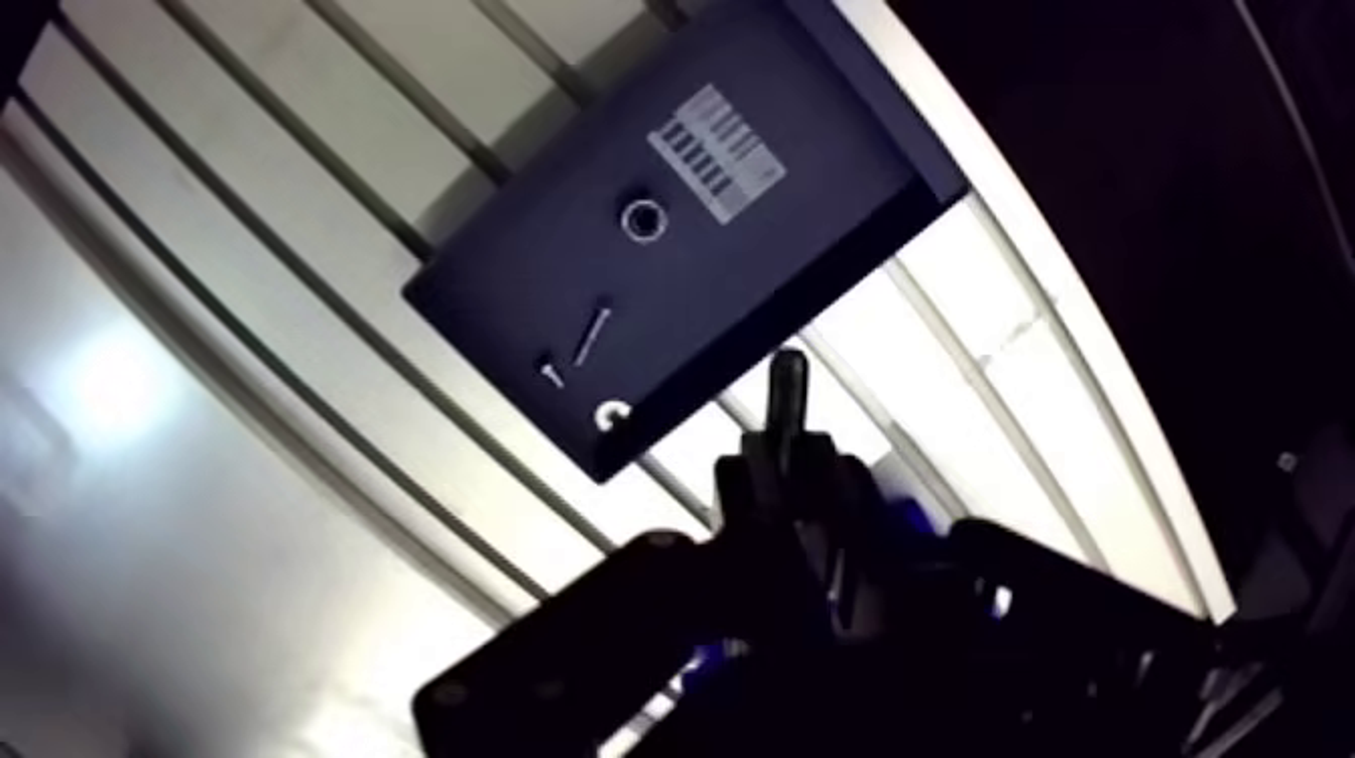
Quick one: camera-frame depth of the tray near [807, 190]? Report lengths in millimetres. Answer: 317 mm
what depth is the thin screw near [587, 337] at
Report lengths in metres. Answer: 0.340 m
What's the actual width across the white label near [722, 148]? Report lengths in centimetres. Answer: 5.0 cm
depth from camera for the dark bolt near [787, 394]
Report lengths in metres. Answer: 0.174 m
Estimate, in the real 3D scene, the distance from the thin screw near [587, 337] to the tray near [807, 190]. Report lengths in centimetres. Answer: 11.5 cm
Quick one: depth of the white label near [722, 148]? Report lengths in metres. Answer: 0.309 m
